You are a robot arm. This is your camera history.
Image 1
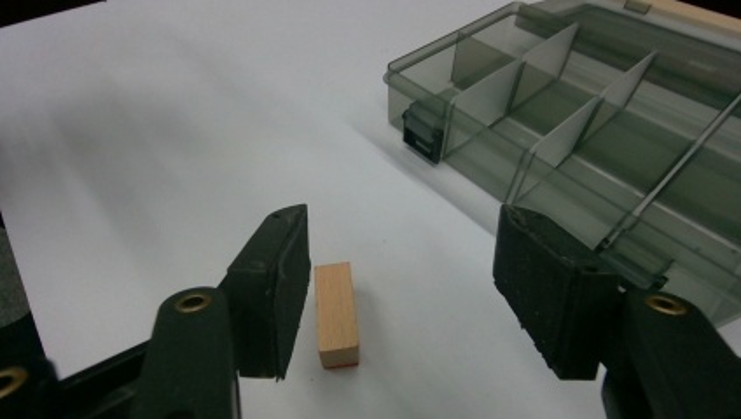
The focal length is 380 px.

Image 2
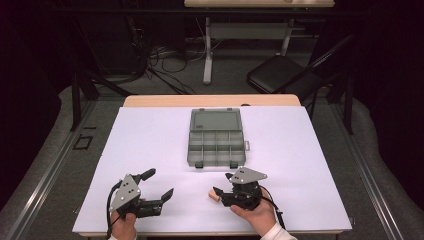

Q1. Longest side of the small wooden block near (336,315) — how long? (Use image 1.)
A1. It's 4.1 centimetres long.

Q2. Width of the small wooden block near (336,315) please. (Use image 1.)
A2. Just about 1.4 centimetres.

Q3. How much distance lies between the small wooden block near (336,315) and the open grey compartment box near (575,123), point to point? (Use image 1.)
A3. I'd say 15.3 centimetres.

